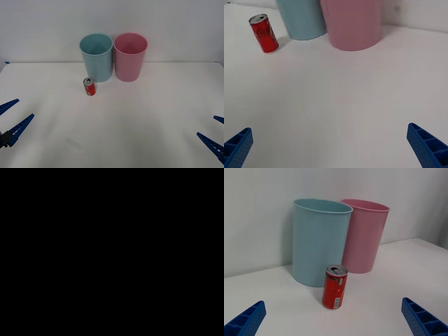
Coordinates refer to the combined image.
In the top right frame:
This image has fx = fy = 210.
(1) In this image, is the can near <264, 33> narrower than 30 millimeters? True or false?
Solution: false
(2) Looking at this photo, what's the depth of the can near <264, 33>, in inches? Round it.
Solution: about 23 inches
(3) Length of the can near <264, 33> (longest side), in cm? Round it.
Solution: about 11 centimeters
